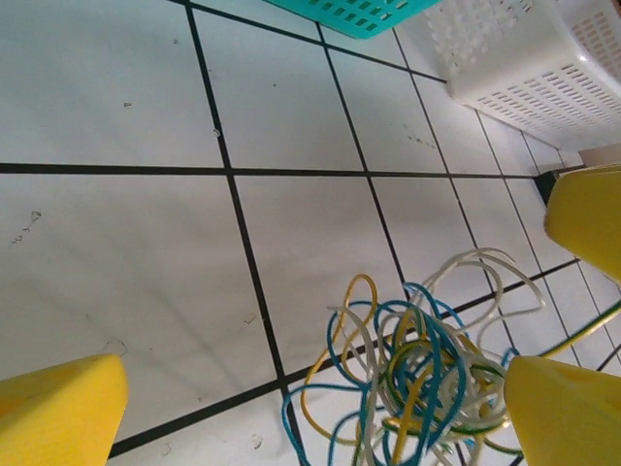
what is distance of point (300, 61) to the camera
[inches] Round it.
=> 10 inches.
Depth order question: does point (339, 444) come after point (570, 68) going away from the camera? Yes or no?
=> No.
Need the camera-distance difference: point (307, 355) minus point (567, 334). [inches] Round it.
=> -7 inches.
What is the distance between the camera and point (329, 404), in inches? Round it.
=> 7 inches.
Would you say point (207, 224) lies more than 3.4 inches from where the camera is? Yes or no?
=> Yes.
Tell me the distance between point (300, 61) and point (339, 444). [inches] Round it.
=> 9 inches.
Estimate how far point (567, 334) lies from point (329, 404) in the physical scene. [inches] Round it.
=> 11 inches.
